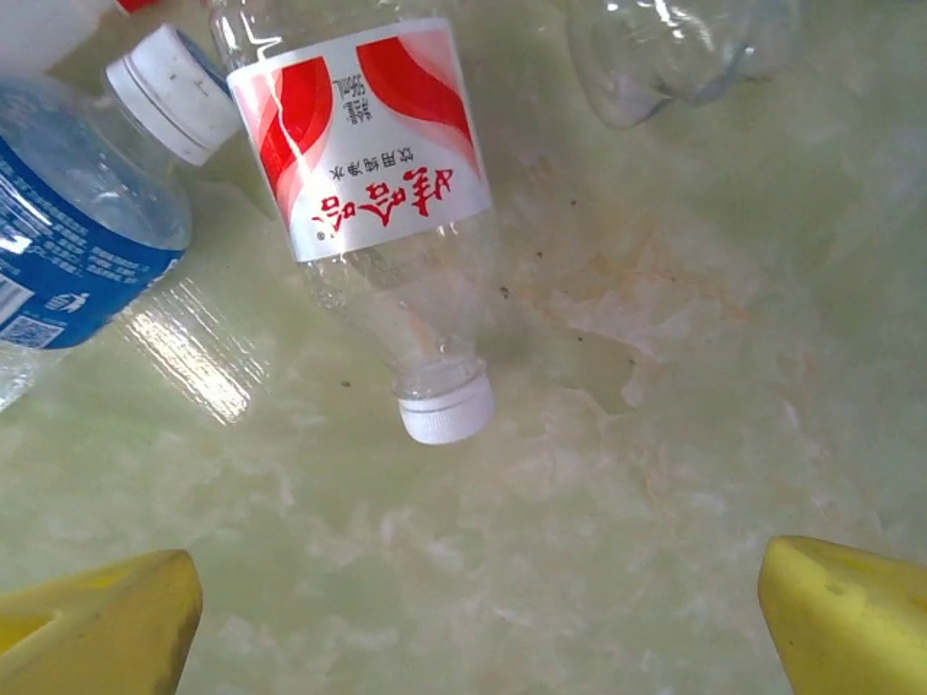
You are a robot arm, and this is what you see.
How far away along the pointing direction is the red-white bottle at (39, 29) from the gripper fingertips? 4.8 inches
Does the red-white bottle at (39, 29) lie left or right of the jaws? left
